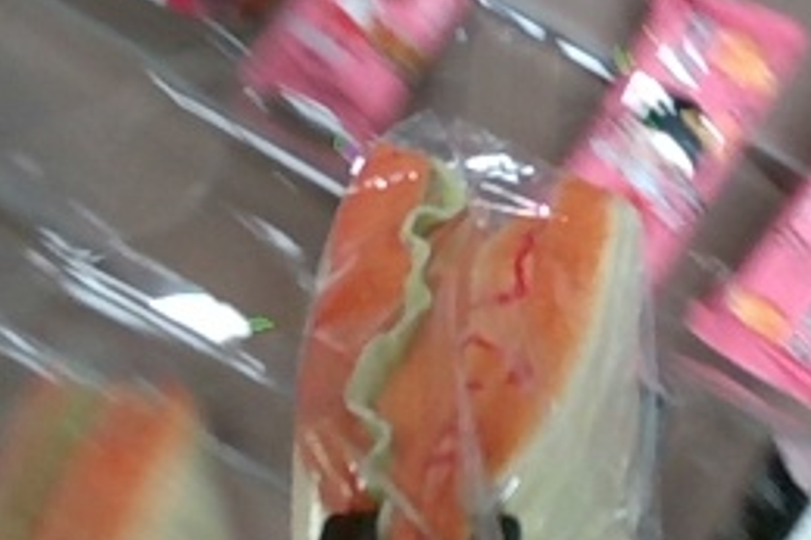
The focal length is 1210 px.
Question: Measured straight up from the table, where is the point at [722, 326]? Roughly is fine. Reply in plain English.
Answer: Its height is 6 cm.

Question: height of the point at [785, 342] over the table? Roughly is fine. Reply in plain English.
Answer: It's 6 cm up.

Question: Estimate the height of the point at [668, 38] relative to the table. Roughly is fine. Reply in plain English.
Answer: Its height is 6 cm.

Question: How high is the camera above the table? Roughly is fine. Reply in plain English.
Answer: The camera is at 50 cm.

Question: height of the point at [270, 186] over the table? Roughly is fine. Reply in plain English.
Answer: It's 0 cm up.

